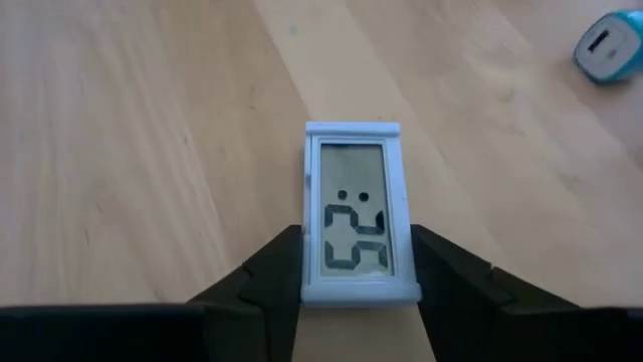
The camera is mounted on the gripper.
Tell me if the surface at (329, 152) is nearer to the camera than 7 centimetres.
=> nope
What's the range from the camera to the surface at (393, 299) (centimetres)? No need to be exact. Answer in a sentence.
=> In this image, the depth of the surface at (393, 299) is roughly 9 centimetres.
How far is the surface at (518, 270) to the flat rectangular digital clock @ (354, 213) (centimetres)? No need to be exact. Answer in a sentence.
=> Measured point to point, the surface at (518, 270) and the flat rectangular digital clock @ (354, 213) are 7 centimetres apart.
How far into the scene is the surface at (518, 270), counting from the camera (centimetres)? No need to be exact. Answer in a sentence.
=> The camera sees the surface at (518, 270) at a depth of 12 centimetres.
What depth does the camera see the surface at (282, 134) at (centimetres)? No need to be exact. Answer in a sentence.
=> Looking through the camera, the surface at (282, 134) is about 13 centimetres away.
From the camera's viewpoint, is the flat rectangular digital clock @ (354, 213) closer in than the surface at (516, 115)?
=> yep
